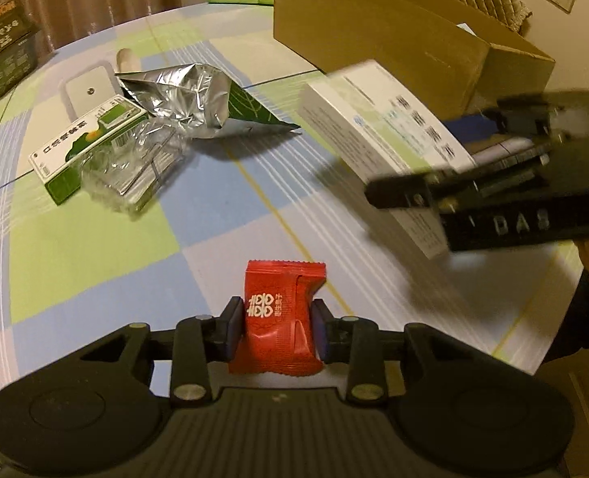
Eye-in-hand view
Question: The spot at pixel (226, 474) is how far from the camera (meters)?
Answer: About 0.038 meters.

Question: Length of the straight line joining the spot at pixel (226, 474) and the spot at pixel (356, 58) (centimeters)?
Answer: About 33.0 centimeters.

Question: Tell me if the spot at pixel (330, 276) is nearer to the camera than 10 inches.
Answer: Yes.

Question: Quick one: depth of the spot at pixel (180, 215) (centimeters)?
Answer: About 19.8 centimeters.

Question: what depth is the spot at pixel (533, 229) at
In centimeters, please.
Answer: About 8.6 centimeters.

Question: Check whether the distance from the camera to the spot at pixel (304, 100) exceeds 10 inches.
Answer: No.

